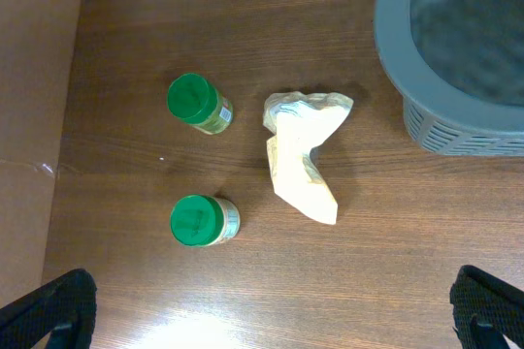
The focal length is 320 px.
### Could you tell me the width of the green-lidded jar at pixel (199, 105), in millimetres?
63 mm

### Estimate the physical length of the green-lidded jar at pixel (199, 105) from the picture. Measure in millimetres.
99 mm

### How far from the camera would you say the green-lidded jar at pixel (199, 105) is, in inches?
16.7 in

